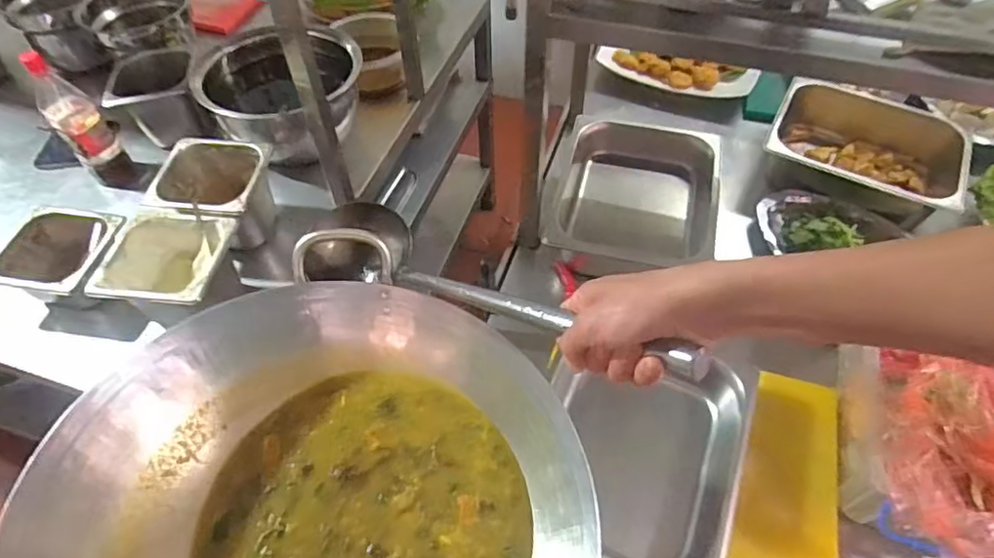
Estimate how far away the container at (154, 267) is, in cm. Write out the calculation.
Edge pixels: (83, 289), (244, 289)
Real size ≈ 25.3 cm
Size in the image = 244 - 83 = 161 px
Focal length ≈ 590 px
Depth = focal length · real size / size in the image = 590 · 25.3 / 161 = 92.7 cm
